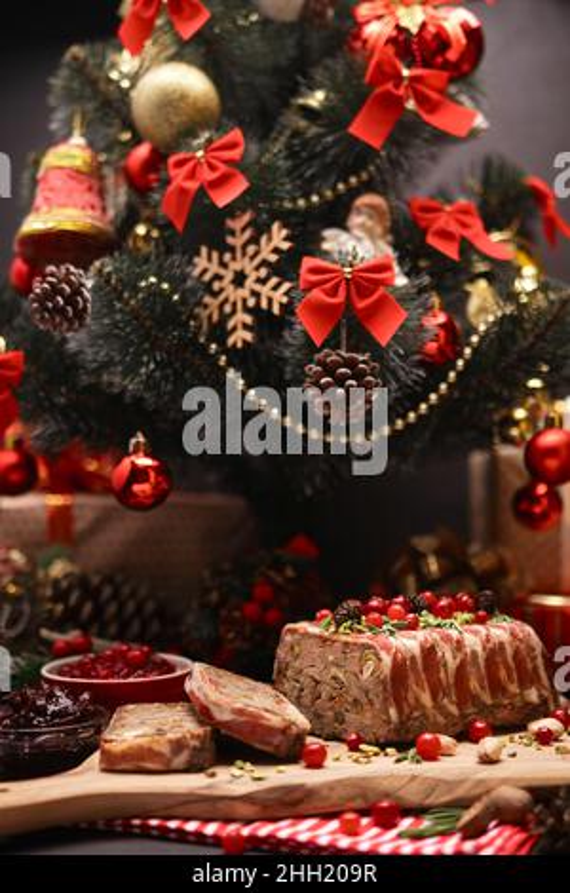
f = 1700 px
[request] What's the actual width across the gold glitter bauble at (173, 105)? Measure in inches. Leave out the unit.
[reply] 2.4
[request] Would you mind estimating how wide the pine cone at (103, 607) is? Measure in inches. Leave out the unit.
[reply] 1.9
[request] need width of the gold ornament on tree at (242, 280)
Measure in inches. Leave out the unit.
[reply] 3.6
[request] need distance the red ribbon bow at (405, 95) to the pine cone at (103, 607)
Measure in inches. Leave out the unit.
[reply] 18.2
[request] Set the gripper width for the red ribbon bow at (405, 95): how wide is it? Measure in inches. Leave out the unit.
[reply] 2.9
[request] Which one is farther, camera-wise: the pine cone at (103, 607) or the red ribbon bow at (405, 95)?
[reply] pine cone
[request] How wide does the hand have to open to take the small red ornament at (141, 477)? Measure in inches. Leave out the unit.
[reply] 1.5
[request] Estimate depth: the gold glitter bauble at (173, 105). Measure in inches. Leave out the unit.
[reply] 46.9
